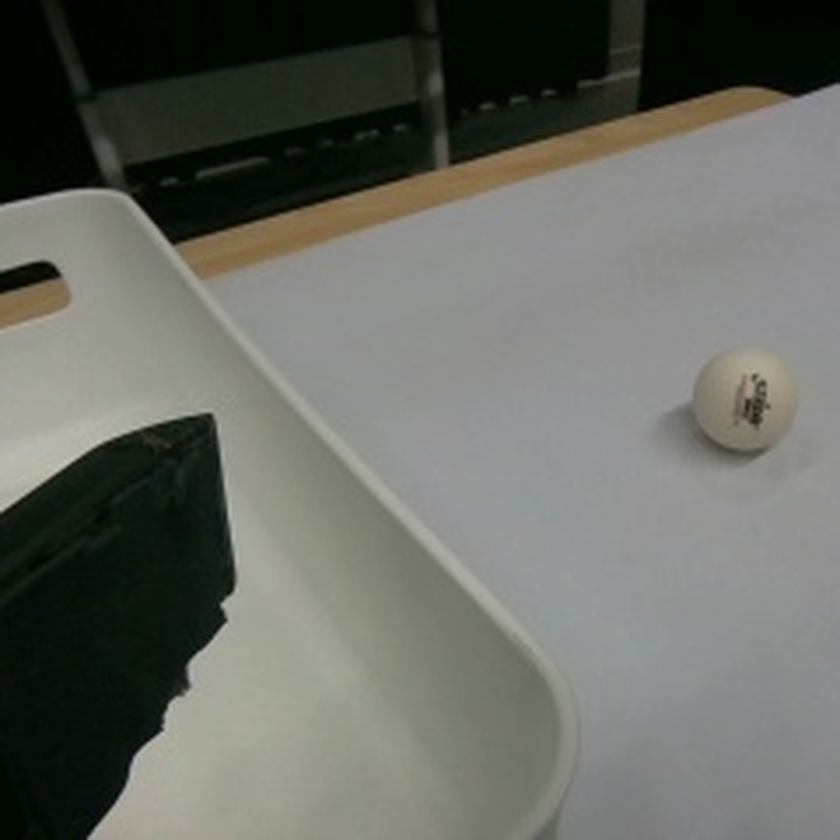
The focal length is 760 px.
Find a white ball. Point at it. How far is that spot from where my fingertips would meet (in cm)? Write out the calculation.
Where the fingertips would meet: pixel (596, 471), depth ≈ 11.4 cm
White ball: pixel (747, 400), depth ≈ 27.8 cm
Forward = object depth − fingertip depth = 27.8 − 11.4 = 16.4 cm
Right of the fingertips ≈ 6.9 cm
Down from the fingertips ≈ -1.5 cm
Total distance = √(forward² + right² + down²) = √(16.4² + 6.9² + (-1.5)²) = 17.9 cm
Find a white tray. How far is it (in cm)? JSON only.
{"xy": [369, 722], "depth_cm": 21.4}
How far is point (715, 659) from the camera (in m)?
0.230
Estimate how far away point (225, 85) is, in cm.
163.7
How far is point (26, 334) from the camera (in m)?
0.281
